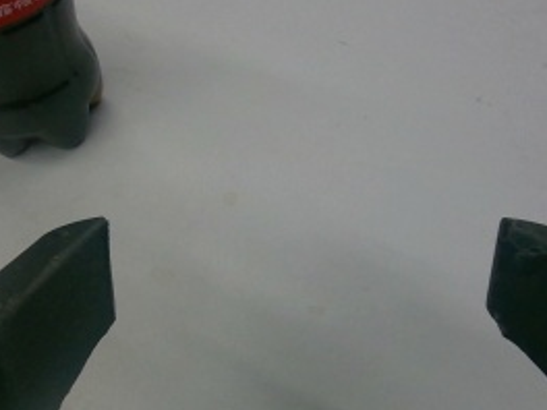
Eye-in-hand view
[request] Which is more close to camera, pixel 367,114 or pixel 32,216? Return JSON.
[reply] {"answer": "pixel 32,216"}
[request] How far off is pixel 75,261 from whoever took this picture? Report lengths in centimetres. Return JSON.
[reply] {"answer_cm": 7.9}
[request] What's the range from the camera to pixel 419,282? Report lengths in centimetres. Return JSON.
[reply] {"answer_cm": 17.2}
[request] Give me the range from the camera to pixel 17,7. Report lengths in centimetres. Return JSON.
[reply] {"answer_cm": 14.1}
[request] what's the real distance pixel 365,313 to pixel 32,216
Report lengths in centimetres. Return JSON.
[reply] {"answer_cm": 13.7}
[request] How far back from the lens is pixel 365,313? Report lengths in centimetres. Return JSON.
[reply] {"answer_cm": 16.4}
